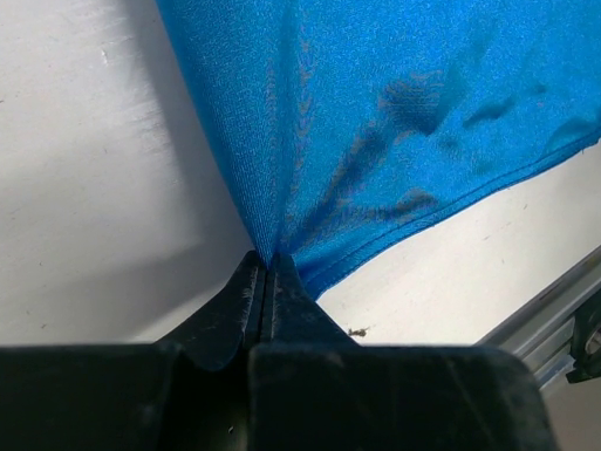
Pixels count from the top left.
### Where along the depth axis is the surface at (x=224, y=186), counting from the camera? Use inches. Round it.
6 inches.

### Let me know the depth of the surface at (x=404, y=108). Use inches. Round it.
7 inches.

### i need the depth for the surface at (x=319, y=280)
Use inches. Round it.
7 inches.

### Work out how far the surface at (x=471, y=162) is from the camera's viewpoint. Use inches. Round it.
8 inches.

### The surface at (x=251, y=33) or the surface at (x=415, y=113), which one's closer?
The surface at (x=251, y=33).

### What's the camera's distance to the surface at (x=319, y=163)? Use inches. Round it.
6 inches.

